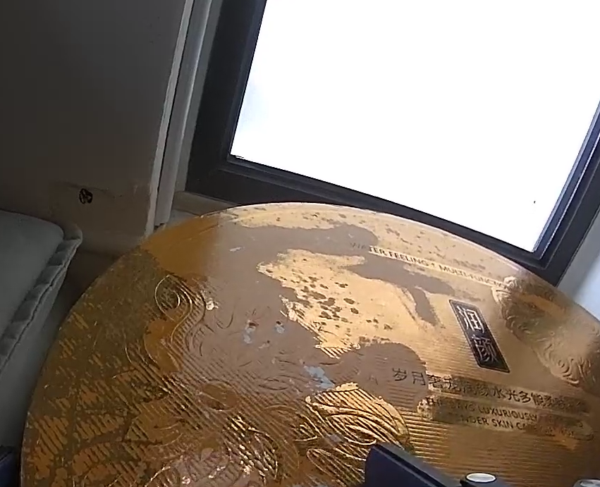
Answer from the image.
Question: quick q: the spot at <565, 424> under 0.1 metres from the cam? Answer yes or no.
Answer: no

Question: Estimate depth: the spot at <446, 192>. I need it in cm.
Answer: I'd estimate 58.5 centimetres.

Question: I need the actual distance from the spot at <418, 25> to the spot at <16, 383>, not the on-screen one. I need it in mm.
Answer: ~480 millimetres

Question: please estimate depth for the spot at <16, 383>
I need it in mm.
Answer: I'd say 275 millimetres.

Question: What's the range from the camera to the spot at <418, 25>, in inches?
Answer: About 19.6 inches.

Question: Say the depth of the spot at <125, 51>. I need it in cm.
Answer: Roughly 37.4 centimetres.

